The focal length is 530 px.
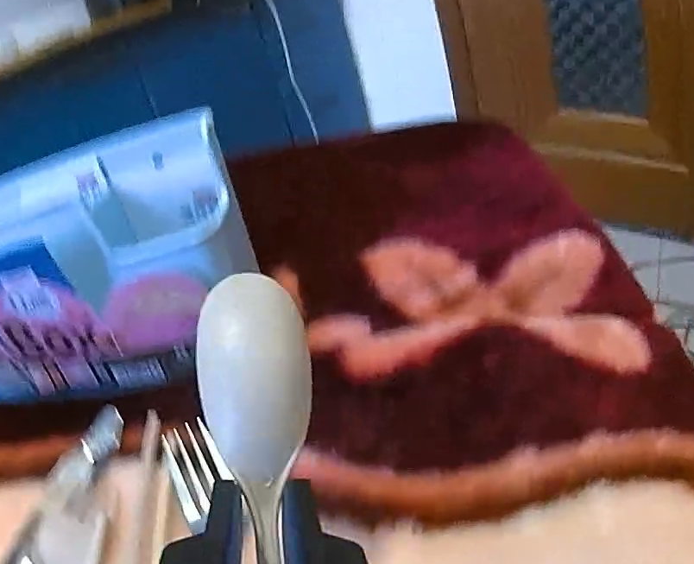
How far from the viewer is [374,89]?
5.119 feet

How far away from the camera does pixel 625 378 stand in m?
0.196

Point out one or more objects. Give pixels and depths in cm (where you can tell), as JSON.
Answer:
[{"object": "pale spoon", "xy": [255, 359], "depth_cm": 12.5}, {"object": "box", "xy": [116, 245]}, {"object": "blanket", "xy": [559, 540], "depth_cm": 14.6}]

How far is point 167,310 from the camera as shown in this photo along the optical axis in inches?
8.91

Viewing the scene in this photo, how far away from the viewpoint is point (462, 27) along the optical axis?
1.303 m

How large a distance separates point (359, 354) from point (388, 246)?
97 mm

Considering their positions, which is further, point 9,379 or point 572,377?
point 9,379

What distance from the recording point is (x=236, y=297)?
0.138 meters

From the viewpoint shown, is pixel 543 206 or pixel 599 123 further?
pixel 599 123

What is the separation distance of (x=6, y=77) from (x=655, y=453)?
0.913 m

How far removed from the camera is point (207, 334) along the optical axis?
0.439 ft

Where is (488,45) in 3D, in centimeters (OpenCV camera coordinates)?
(39.9, -64.1, 129.9)

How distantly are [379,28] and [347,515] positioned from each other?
1.508m

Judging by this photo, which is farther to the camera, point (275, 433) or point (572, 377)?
point (572, 377)

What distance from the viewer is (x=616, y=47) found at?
1.127 metres

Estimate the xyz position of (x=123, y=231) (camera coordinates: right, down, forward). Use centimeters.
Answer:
(-11.6, -2.9, 26.1)

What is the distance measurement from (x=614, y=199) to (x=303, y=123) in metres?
0.867

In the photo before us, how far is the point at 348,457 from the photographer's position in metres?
0.191
